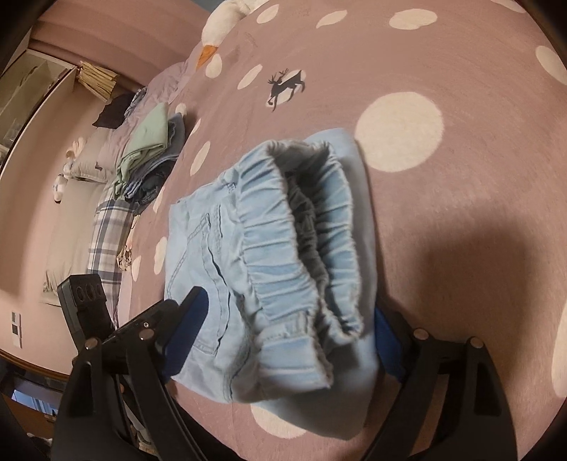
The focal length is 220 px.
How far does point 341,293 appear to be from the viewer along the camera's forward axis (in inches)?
3.48

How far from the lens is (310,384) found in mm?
69

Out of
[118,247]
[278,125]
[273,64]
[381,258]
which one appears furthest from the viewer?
[118,247]

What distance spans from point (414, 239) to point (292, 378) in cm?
8.4

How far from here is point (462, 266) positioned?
7.2cm

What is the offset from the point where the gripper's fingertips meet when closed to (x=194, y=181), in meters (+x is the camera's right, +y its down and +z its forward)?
(-0.148, -0.118, 0.193)

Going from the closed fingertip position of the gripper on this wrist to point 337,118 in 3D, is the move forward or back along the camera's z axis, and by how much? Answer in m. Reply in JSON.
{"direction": "forward", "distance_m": 0.023}

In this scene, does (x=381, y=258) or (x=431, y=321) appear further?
(x=381, y=258)

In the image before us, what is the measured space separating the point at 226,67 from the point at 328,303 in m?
0.535

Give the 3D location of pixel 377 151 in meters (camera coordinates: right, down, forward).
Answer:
(0.058, -0.050, 0.119)

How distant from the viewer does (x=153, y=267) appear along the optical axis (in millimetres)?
355

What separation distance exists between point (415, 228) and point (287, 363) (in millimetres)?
86

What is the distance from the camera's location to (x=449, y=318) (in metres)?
0.070

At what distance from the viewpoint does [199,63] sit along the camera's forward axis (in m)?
0.518

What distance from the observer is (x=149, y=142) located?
0.377m

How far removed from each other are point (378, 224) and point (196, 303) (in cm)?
10.2

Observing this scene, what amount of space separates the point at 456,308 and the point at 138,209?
27.73 inches

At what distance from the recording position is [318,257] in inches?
3.79

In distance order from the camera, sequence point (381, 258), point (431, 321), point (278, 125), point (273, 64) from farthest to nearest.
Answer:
point (273, 64), point (278, 125), point (381, 258), point (431, 321)

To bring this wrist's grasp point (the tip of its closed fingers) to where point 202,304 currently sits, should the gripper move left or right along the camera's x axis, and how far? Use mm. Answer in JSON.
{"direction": "left", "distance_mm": 44}

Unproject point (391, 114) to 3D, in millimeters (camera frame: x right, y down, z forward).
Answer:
(72, -79, 118)

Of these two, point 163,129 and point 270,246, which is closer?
point 270,246

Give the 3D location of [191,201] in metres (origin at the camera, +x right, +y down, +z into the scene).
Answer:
(-0.091, -0.029, 0.195)

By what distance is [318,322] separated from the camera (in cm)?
8.2

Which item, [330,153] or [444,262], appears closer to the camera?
[444,262]

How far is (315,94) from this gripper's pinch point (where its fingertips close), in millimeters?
184

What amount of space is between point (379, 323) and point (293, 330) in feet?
0.128
